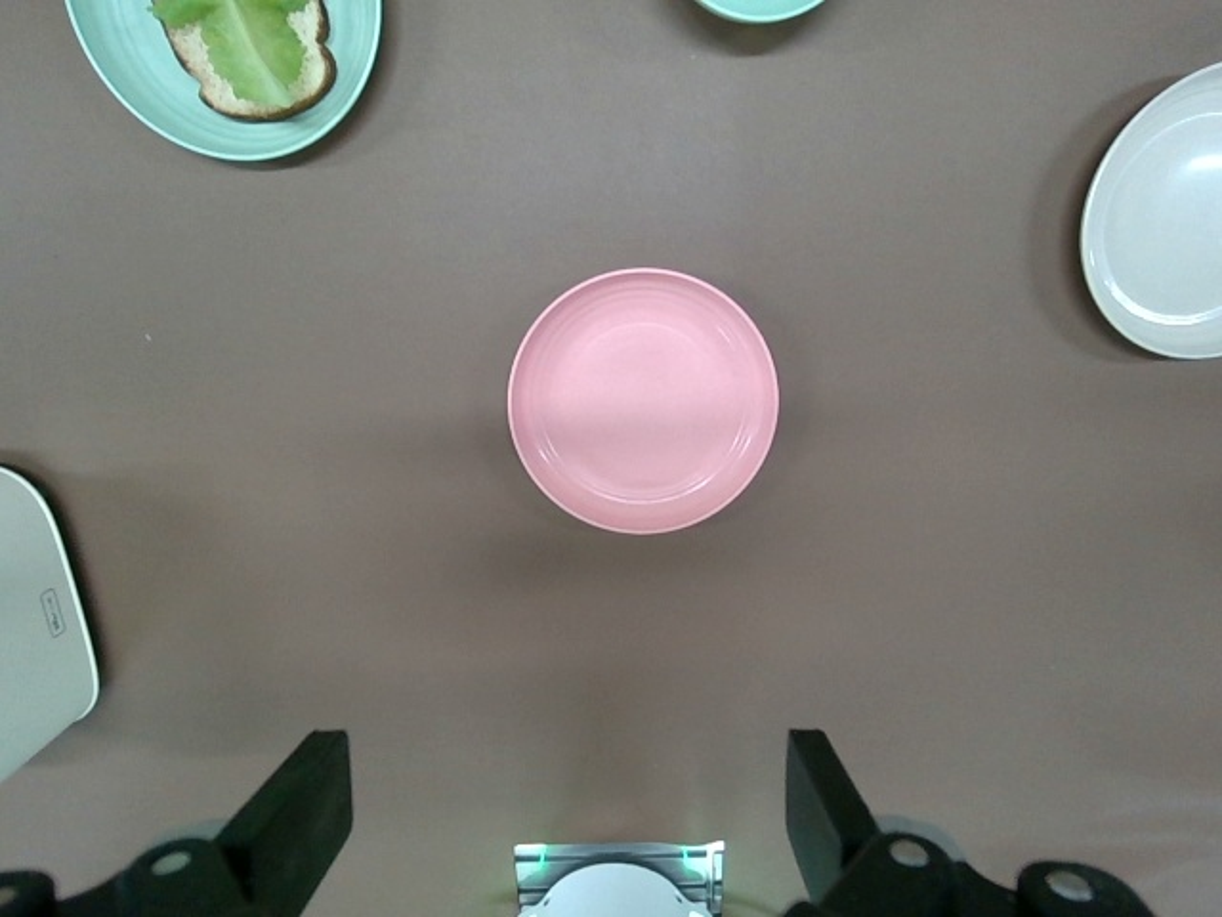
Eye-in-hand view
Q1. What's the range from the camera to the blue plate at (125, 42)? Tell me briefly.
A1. Roughly 482 mm from the viewpoint.

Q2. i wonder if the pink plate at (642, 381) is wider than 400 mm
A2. No.

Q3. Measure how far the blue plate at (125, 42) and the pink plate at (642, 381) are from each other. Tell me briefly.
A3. About 410 mm apart.

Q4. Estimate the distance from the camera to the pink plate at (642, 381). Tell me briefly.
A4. That's 559 mm.

